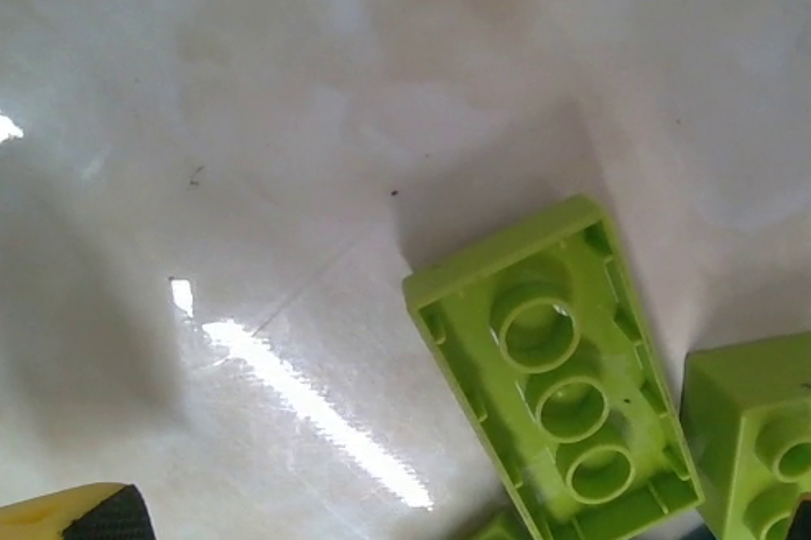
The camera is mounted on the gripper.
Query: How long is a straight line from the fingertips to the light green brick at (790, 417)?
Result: 2.3 inches
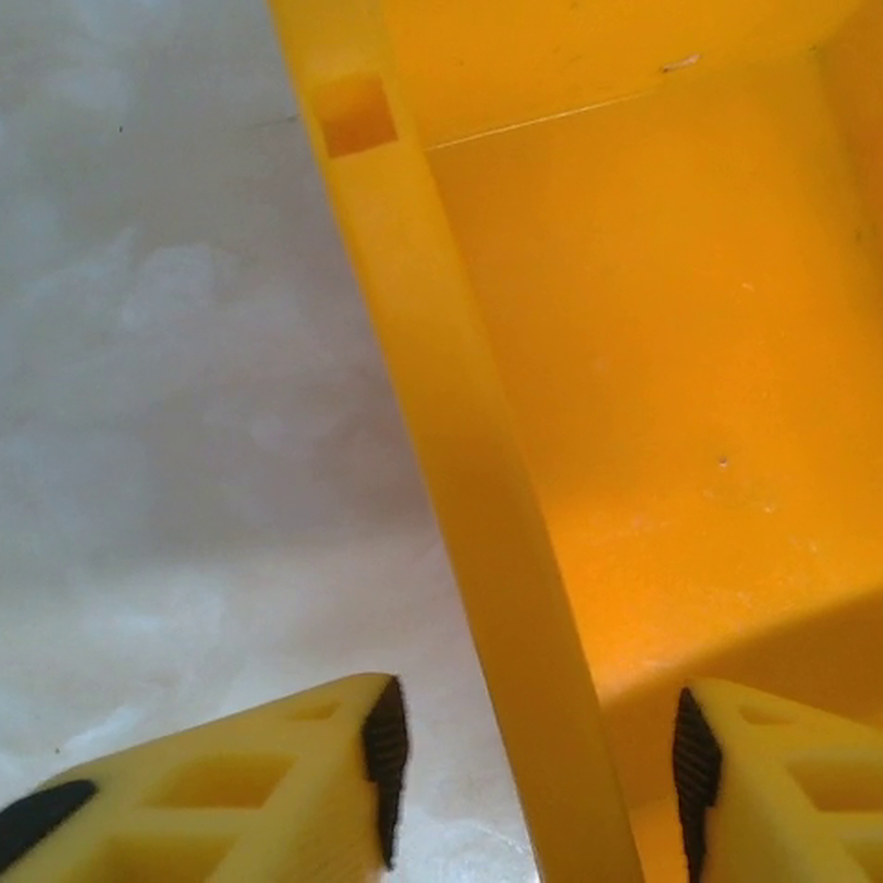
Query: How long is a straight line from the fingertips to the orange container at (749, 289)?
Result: 4.0 inches
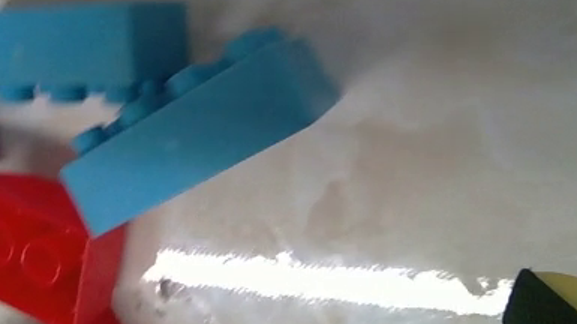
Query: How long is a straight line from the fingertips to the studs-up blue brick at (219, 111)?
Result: 1.8 inches
